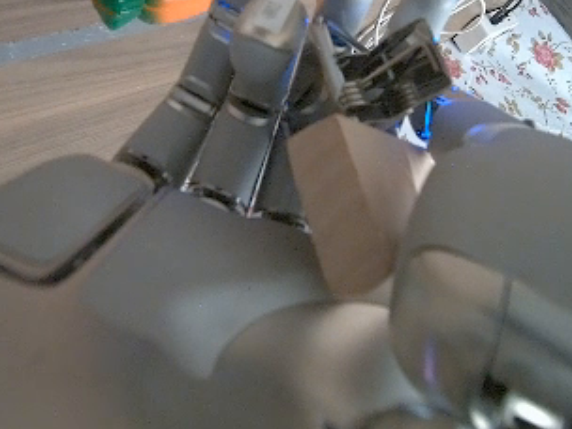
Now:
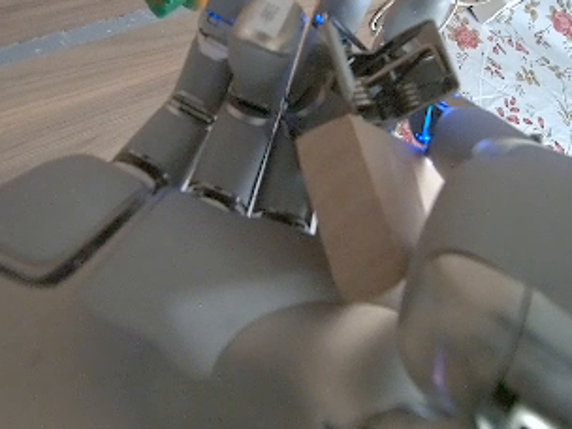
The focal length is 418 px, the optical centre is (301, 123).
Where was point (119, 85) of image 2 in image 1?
[80, 103]
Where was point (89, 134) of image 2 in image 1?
[49, 154]
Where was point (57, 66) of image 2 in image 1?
[7, 80]
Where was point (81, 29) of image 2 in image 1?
[32, 41]
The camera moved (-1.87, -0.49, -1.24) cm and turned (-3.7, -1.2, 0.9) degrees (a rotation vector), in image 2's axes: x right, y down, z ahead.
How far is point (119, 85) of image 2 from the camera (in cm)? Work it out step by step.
Match in image 1: (80, 103)
Lens distortion: small
With the camera's turn undone = (80, 103) rotated by (3.7, 1.2, -0.9) degrees = (90, 80)
Shift in x = 90 - 119 = -29 px
Pixels from centre = 90 - 301 = -211 px
Depth = (focal length * move right - pixels from centre * move ahead) / shift = (418 * (-1.87) - (-211) * (-1.24)) / (-29) = (-781.66 - 261.64) / (-29) = -1043.3 / (-29) = 36.0 cm
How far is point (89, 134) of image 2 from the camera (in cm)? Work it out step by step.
Match in image 1: (49, 154)
Lens distortion: small
With the camera's turn undone = (49, 154) rotated by (3.7, 1.2, -0.9) degrees = (62, 131)
Shift in x = 62 - 89 = -27 px
Pixels from centre = 62 - 301 = -239 px
Depth = (focal length * move right - pixels from centre * move ahead) / shift = (418 * (-1.87) - (-239) * (-1.24)) / (-27) = (-781.66 - 296.36) / (-27) = -1078.02 / (-27) = 39.9 cm
